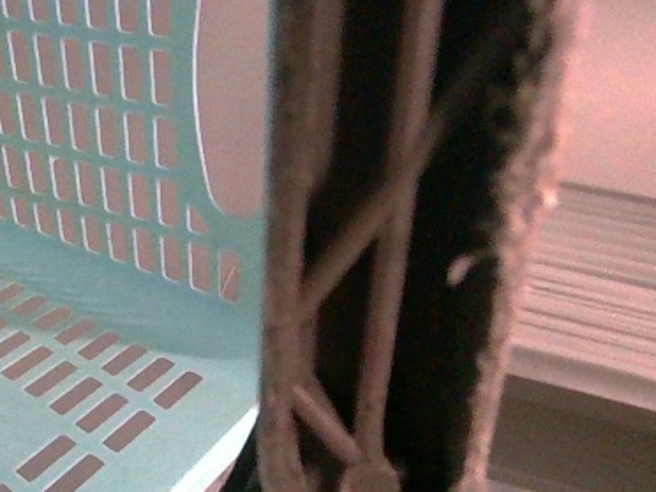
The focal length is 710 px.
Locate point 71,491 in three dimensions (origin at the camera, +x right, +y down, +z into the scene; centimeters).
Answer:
(-8.7, 8.3, 22.8)

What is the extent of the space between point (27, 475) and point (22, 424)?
24mm

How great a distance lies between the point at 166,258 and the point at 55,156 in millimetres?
69

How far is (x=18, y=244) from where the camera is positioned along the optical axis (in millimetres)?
334

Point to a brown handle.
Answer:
(399, 286)

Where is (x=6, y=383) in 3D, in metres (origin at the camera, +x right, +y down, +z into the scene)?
(-0.128, 0.054, 0.266)

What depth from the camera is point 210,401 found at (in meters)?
0.27

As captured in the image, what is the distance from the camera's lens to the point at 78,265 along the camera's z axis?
0.32 meters

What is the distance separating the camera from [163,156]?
0.934 ft

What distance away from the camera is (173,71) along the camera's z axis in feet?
0.87

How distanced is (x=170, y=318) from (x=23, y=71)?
0.407 feet

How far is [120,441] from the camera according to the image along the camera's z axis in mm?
247

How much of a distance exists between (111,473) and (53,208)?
140 mm

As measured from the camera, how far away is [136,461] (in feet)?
0.79

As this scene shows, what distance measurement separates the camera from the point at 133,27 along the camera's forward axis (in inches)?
10.41
